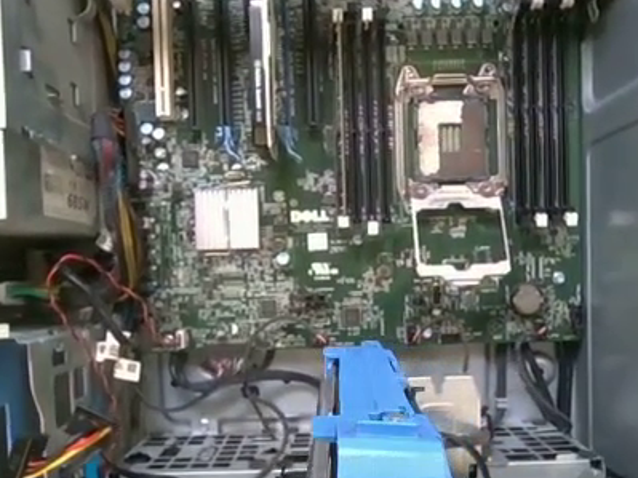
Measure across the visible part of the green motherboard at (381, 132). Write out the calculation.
True size ~ 31.3 cm
Opposite edges: (130, 137), (577, 129)
Size in the image = sqrt((577 - 130)**2 + (137 - 129)**2) = 447 px
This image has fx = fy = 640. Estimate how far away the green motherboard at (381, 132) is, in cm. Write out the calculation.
Depth = focal length * true size / size in the image = 640 * 31.3 / 447 = 44.8 cm
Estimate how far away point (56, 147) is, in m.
0.357
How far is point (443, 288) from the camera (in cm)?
44.7
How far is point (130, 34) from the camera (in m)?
0.438
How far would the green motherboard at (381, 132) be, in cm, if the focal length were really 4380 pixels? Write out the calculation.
Depth = focal length * true size / size in the image = 4380 * 31.3 / 447 = 306.7 cm
